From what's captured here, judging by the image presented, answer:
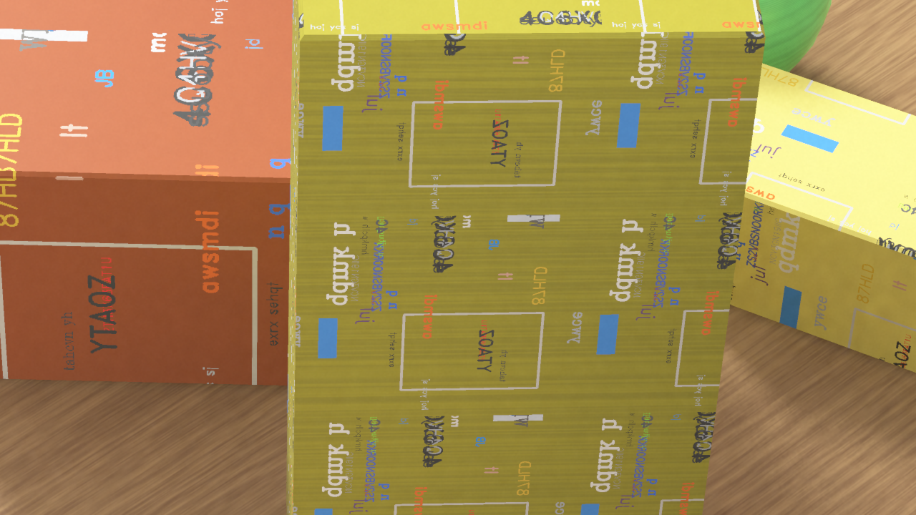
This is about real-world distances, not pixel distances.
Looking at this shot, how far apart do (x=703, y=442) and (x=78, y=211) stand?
0.148 meters

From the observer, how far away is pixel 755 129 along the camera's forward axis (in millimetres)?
825

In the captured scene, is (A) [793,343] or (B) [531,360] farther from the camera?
(A) [793,343]

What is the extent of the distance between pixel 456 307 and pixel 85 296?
0.127 metres

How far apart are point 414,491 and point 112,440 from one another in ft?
0.317

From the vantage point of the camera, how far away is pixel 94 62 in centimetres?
78.9

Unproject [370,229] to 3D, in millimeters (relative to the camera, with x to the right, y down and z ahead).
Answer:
(-17, -5, 675)

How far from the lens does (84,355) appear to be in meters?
0.801

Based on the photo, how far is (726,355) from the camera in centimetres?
82.2

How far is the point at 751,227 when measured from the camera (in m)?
0.814

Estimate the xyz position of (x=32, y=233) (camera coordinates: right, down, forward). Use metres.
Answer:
(-0.092, -0.005, 0.774)

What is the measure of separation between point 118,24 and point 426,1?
0.542 ft

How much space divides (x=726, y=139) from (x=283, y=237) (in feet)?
0.469

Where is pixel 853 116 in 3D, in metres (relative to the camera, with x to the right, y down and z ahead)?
(0.092, -0.033, 0.829)

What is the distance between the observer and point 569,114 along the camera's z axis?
0.657m

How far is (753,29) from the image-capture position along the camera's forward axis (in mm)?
648

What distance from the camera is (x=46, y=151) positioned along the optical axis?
768mm

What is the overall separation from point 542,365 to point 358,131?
73 millimetres

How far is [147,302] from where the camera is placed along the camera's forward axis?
789mm

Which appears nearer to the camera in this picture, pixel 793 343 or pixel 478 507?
pixel 478 507

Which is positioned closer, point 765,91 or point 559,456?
point 559,456
